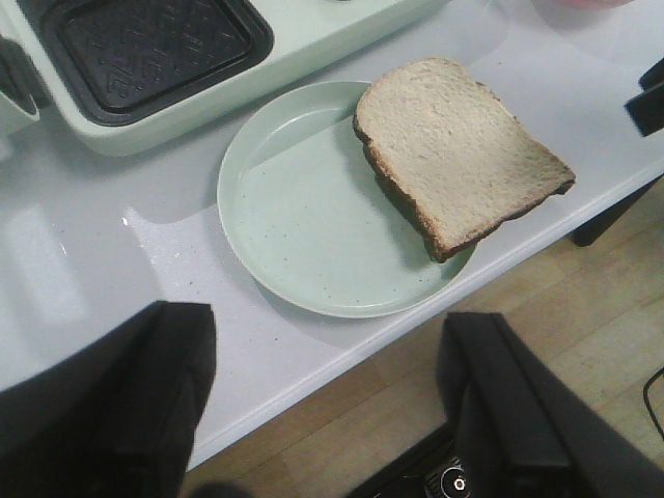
### Edge to edge, how wide is the bread?
Around 104 mm.

### From the plate located at (309, 223), how far is the bread located at (452, 158)?
Around 107 mm.

